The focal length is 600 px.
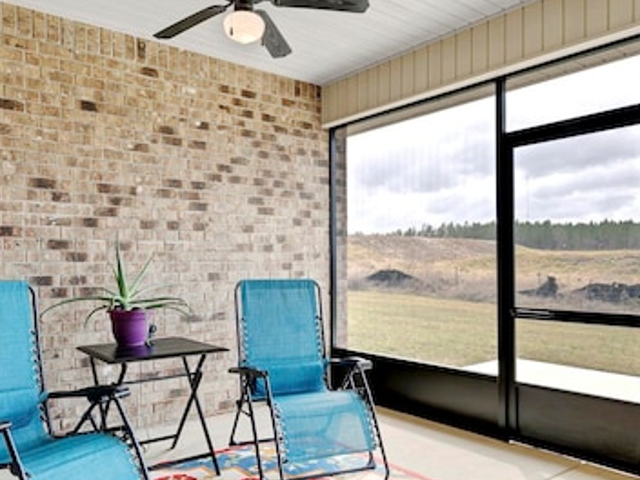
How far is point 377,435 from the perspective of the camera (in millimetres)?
3342

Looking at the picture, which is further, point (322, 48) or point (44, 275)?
point (322, 48)

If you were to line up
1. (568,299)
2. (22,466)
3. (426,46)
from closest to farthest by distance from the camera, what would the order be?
(22,466) → (568,299) → (426,46)

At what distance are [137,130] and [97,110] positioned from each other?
318 mm

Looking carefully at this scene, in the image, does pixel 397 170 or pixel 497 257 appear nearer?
pixel 497 257

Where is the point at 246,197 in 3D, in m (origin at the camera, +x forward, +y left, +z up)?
(5.13, 0.63, 0.37)

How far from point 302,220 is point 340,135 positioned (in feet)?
3.09

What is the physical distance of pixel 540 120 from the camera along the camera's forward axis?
4089 mm

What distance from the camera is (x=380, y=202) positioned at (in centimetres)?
537

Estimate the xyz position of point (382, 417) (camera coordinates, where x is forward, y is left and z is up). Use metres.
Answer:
(4.81, -0.51, -1.44)

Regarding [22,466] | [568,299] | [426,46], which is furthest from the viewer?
[426,46]

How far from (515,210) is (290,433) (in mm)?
2221

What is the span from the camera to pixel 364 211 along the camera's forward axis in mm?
5545

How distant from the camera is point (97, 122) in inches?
169

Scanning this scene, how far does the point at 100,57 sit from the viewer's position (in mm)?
4346

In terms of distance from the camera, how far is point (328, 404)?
133 inches

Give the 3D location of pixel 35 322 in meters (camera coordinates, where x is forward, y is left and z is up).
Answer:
(3.11, 1.50, -0.44)

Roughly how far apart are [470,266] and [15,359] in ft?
10.2

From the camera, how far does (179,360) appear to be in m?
4.61

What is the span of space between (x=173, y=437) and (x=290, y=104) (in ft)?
10.1

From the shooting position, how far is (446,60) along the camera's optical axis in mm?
4554

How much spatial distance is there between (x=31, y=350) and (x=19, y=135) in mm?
1631

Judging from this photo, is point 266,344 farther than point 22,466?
Yes
